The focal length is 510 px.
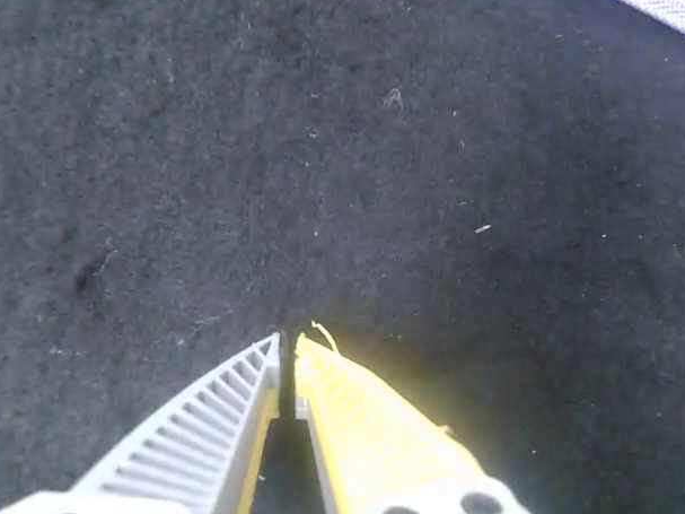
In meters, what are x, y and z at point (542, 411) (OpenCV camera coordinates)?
(0.053, 0.041, 0.137)

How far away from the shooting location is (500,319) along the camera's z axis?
13.8 cm

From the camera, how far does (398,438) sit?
8.9cm

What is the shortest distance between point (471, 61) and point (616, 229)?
0.198ft

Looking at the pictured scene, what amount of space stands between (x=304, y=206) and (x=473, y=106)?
54 mm

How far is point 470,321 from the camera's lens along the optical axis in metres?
0.14

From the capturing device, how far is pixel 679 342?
14.0cm

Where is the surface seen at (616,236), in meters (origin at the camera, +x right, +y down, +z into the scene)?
(0.074, -0.006, 0.141)

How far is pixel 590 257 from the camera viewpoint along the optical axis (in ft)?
0.46

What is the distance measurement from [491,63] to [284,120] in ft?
0.19

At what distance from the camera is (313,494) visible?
0.13 meters

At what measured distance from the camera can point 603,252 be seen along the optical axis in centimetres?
14.0

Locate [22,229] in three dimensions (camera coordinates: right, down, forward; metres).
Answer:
(-0.084, -0.007, 0.134)

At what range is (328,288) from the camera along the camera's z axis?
0.449 ft

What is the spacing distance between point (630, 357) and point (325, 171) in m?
0.10

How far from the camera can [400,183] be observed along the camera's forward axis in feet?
0.46

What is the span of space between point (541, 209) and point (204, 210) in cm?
9.1

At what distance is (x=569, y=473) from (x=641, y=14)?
0.417 feet
